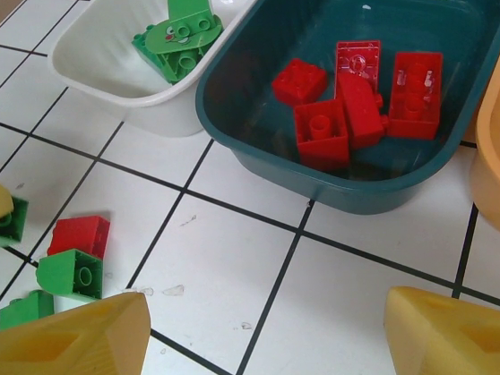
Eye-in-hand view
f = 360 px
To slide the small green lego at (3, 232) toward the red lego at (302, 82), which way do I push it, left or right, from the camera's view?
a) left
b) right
b
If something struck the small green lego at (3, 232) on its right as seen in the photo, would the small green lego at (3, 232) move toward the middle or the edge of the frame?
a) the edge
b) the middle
a
